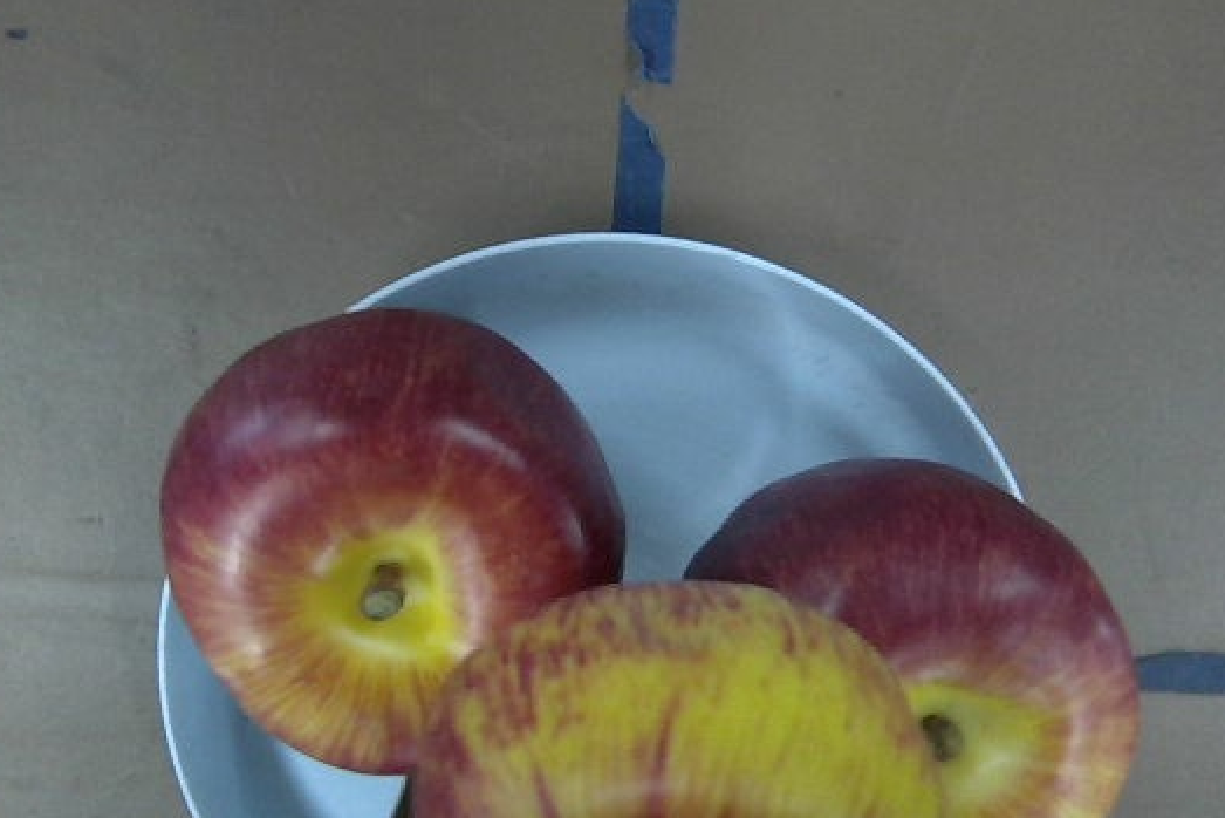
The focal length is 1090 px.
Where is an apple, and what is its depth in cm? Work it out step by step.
Position in the image: (387, 484)
Edges: (212, 662), (539, 367)
Size in the image = √((539 - 212)² + (662 - 367)²) = 440 px
Real size ≈ 6.9 cm
Depth = focal length × real size / size in the image = 1090 × 6.9 / 440 = 17.1 cm
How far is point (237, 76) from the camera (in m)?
0.216
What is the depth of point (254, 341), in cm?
22.7
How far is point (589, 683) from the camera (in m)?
0.116
